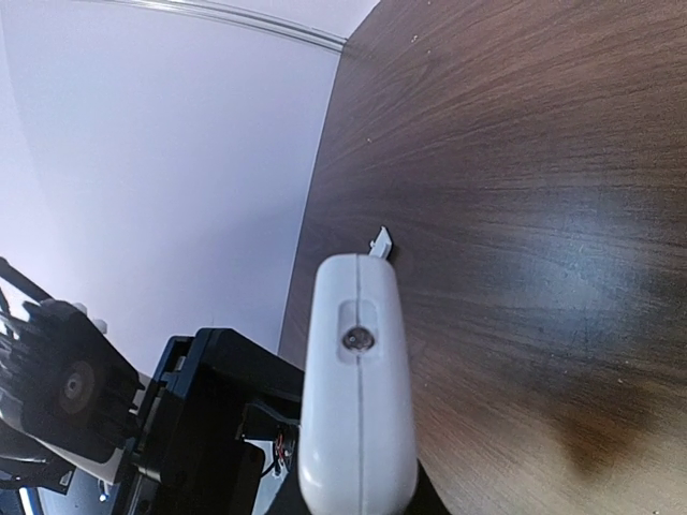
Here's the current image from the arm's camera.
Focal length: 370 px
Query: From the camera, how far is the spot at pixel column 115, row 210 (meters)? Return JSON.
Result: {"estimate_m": 0.629}
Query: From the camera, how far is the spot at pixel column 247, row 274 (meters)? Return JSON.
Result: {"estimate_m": 0.735}
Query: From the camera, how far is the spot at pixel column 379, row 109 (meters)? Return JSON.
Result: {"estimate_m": 0.432}
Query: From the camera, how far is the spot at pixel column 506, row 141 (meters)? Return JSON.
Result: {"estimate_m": 0.213}
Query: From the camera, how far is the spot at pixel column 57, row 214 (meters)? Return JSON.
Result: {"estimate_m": 0.582}
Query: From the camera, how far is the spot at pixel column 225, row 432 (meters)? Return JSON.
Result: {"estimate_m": 0.139}
